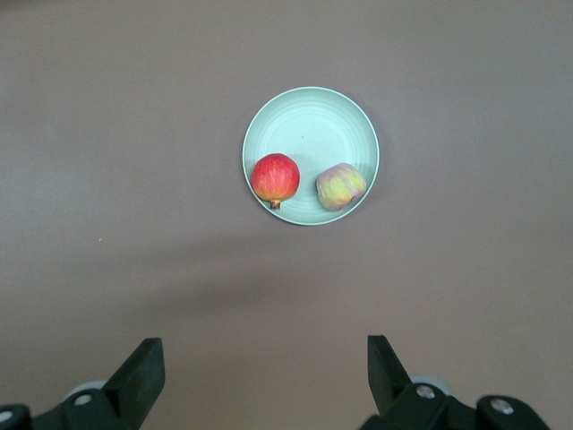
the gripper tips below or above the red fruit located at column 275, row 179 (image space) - Below.
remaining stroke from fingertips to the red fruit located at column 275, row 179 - 37 centimeters.
